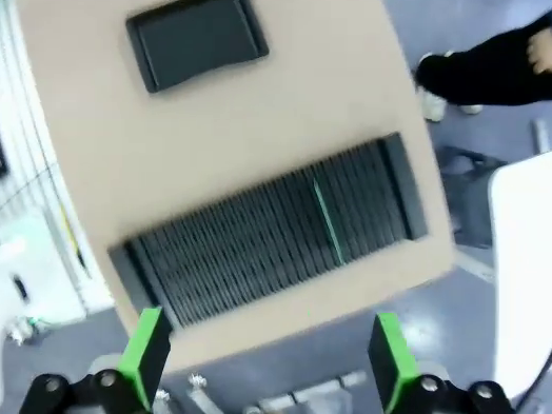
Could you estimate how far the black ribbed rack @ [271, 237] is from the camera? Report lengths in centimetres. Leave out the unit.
58.1
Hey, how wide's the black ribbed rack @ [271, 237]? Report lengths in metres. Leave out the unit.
0.167
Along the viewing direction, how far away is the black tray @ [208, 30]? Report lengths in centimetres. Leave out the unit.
53.8
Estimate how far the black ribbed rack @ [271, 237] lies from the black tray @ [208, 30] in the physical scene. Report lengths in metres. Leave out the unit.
0.342
